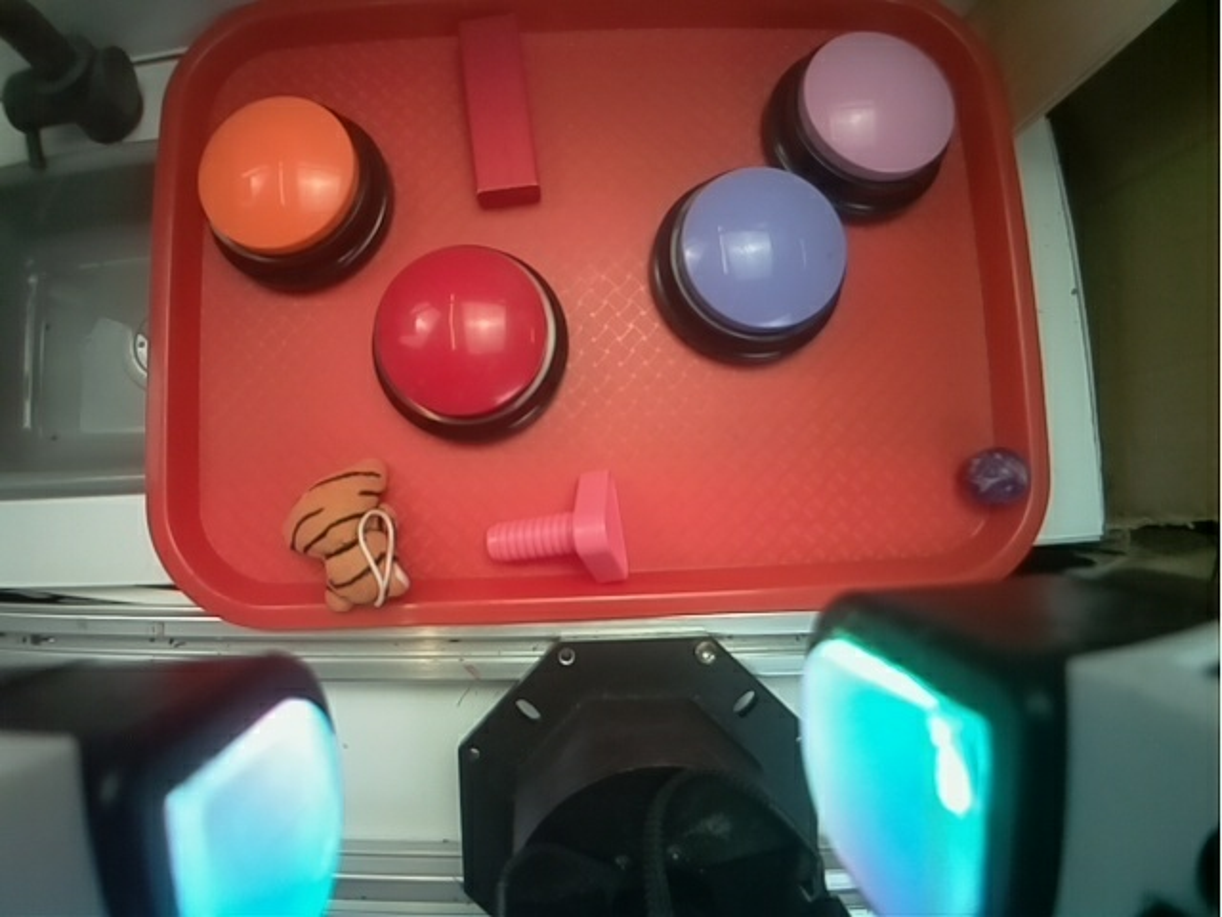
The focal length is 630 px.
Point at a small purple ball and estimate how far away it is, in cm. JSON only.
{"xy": [995, 474], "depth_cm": 28.4}
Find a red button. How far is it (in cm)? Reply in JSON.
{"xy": [463, 337], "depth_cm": 26.5}
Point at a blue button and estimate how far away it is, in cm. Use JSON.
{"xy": [758, 251], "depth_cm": 26.5}
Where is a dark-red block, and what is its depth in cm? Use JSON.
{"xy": [499, 107], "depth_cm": 29.4}
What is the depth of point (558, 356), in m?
0.283
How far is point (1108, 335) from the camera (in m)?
0.304
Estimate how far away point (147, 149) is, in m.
0.318
